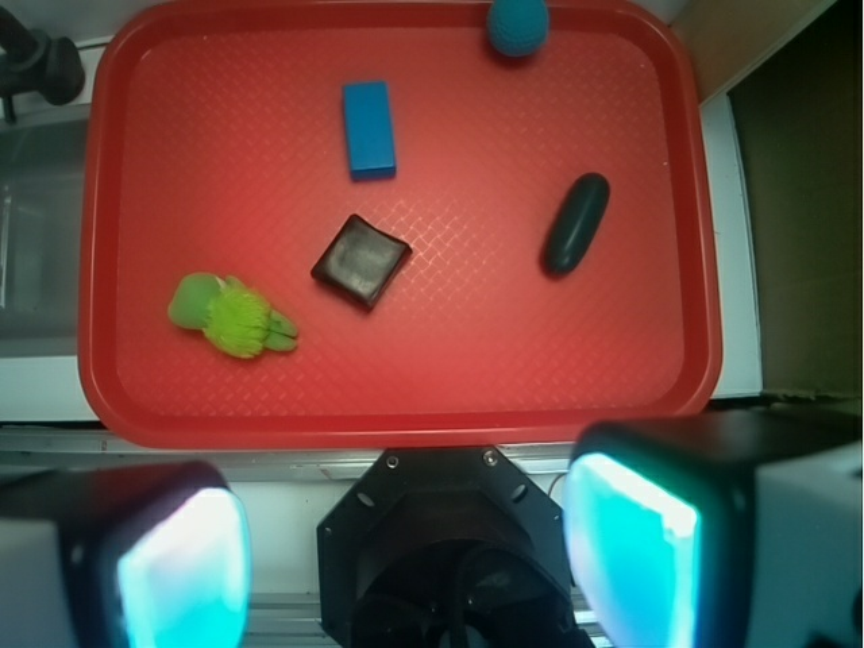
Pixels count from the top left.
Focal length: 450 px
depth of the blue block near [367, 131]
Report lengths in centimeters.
27.6 cm

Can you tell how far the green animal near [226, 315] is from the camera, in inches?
9.6 in

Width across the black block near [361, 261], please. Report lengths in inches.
1.6 in

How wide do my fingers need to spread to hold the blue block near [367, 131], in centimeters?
3.0 cm

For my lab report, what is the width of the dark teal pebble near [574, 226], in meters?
0.027 m

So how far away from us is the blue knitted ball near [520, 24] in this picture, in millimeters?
271 mm

